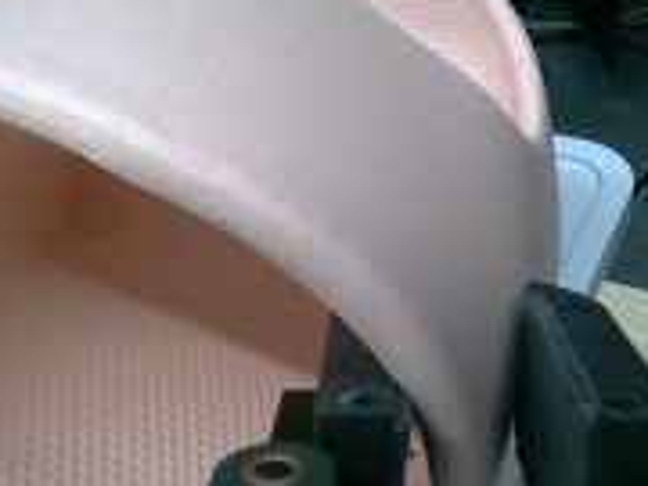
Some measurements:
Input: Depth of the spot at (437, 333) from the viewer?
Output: 7.9 centimetres
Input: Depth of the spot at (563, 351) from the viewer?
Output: 8.1 centimetres
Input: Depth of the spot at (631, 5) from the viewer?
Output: 197.9 centimetres
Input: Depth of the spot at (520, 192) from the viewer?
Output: 12.0 centimetres
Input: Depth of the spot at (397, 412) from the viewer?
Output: 7.3 centimetres
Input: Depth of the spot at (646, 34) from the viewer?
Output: 188.3 centimetres
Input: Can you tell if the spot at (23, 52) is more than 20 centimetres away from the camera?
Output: no
